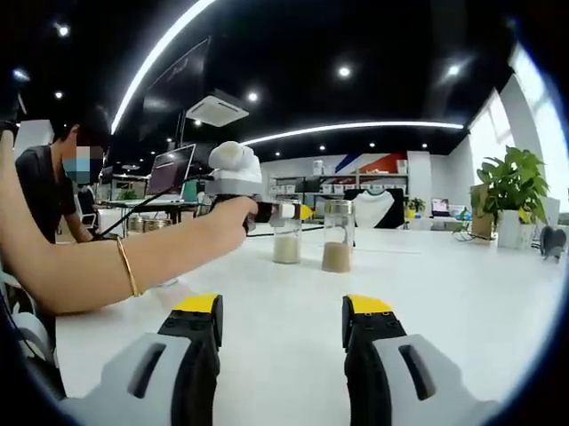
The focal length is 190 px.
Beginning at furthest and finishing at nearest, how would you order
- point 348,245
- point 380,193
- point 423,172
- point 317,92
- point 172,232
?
point 423,172
point 317,92
point 380,193
point 348,245
point 172,232

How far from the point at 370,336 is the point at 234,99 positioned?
11.211ft

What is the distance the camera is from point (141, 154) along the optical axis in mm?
4537

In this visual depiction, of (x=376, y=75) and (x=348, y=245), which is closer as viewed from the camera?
(x=348, y=245)

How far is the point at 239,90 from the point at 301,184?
7.839 ft

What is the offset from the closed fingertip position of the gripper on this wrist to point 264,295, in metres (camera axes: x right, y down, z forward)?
(-0.034, 0.049, 0.090)

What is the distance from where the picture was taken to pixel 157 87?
67.6 cm

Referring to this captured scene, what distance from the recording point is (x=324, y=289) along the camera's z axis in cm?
23.5

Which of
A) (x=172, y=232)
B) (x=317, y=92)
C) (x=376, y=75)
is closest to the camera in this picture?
(x=172, y=232)

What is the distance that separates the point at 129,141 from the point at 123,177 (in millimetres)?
1511

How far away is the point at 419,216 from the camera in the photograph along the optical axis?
2.34 meters

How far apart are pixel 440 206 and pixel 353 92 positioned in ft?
8.16

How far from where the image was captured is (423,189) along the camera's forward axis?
385.4 cm

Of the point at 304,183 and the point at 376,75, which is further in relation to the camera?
the point at 304,183

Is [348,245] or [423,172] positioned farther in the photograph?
[423,172]

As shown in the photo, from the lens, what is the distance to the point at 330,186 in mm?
5358

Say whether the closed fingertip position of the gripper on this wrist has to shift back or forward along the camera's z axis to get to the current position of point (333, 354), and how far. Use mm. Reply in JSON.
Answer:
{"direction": "back", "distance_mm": 18}

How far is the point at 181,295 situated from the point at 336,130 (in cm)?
514.2

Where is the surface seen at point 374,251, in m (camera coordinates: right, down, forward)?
(0.244, 0.103, 0.444)

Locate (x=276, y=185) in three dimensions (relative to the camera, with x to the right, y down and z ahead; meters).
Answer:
(-0.172, -0.885, 5.935)

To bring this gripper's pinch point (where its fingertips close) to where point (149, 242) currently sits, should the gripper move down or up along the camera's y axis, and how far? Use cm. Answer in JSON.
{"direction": "up", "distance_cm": 2.6}

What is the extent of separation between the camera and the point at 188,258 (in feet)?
0.57

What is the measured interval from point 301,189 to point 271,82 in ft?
7.73

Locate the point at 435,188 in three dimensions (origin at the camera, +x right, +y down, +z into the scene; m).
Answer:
(4.001, -0.633, 3.666)

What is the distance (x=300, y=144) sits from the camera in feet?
17.95

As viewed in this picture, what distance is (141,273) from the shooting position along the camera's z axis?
13.1 cm

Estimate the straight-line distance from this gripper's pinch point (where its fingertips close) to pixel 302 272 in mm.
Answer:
190
